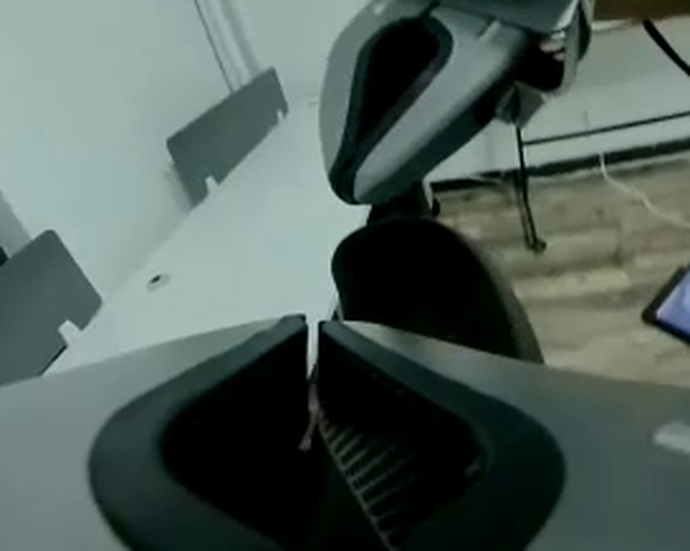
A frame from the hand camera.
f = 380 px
- the point at column 481, row 163 range from camera: 188cm.
- the point at column 125, row 231 depth from viewpoint: 101cm.
- camera range to the point at column 1, row 304: 65cm.
- the point at column 612, row 296 depth: 134cm.
- z offset the point at column 660, row 155 from the point at column 168, row 339: 88cm.
- the point at column 147, row 279 z-depth: 96cm.
